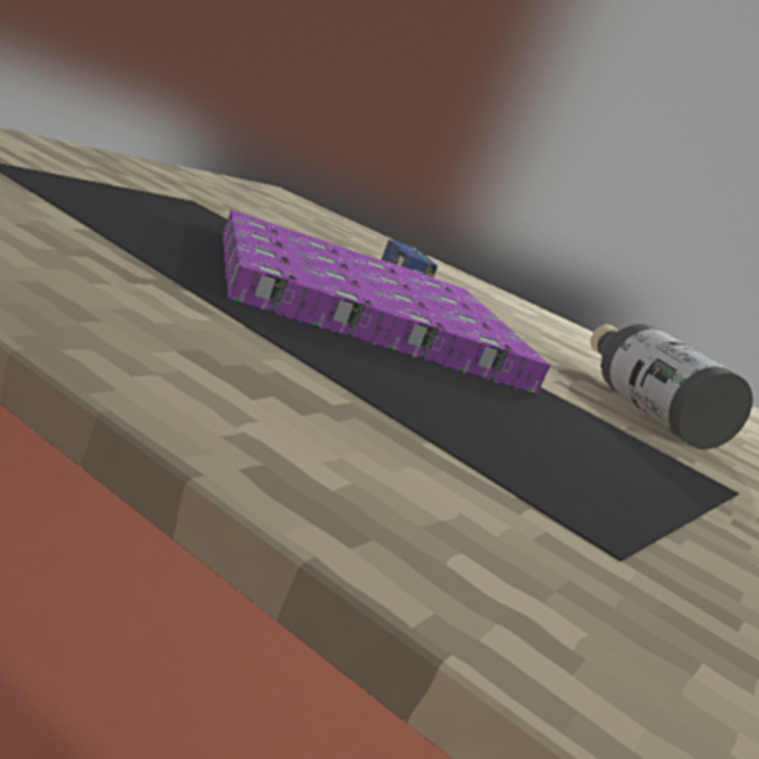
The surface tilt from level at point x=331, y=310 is 90 deg.
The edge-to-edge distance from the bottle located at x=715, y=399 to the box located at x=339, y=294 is 4.1 inches.
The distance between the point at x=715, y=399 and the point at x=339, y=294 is 12.7 inches.
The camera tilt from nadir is 74 deg.
